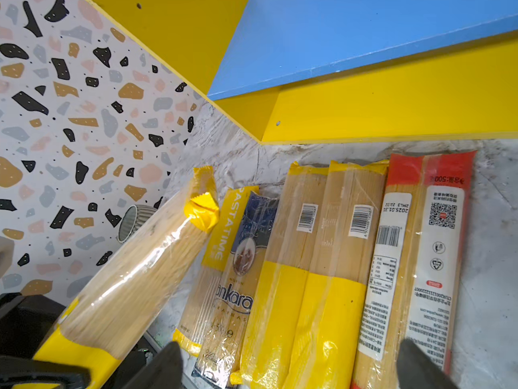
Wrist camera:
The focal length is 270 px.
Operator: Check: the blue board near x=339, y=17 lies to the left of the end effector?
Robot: No
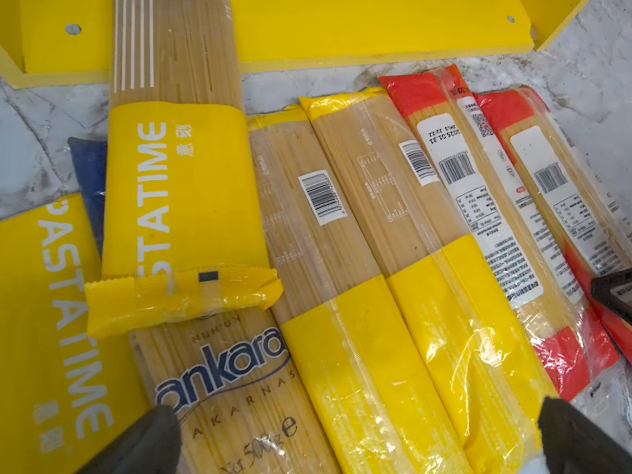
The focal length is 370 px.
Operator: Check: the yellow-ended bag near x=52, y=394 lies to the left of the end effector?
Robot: Yes
